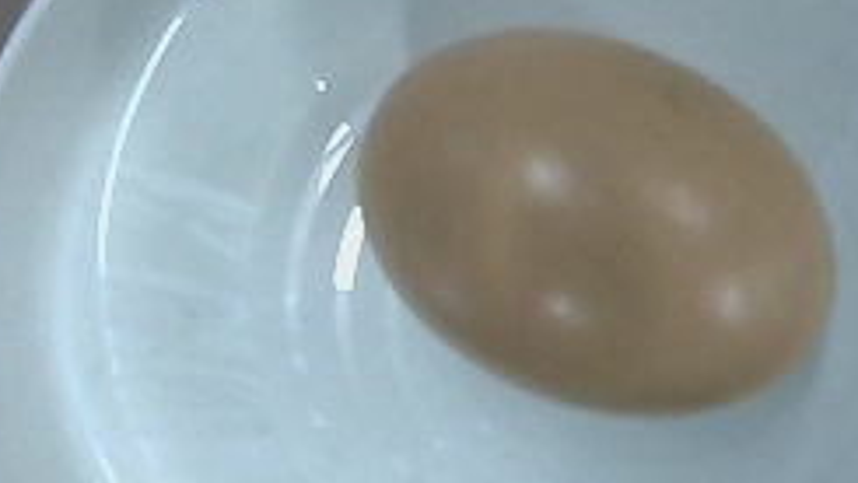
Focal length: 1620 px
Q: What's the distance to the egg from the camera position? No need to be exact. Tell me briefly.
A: The depth is 212 mm.
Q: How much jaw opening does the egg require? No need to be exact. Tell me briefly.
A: The egg: about 68 mm.
